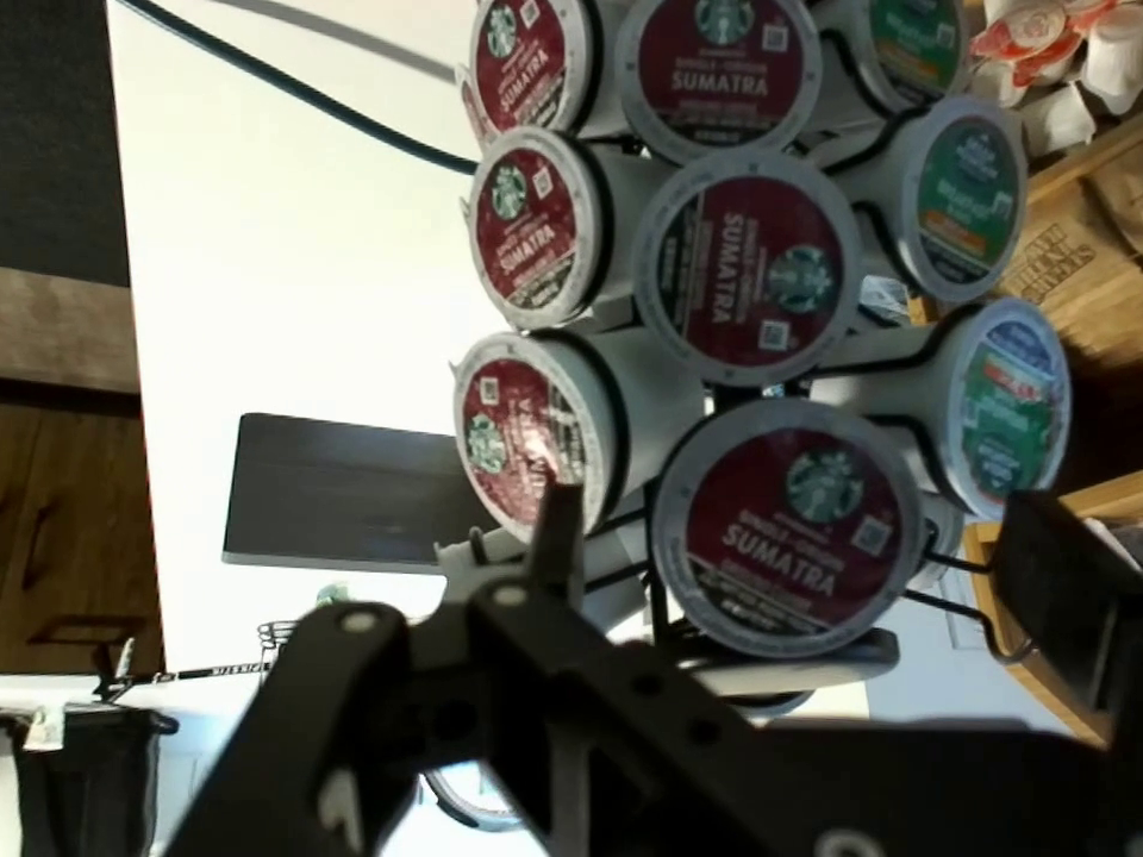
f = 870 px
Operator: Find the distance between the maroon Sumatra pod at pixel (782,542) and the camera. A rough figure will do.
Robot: Approximately 16 centimetres
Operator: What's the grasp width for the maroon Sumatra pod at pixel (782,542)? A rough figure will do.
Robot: Approximately 5 centimetres
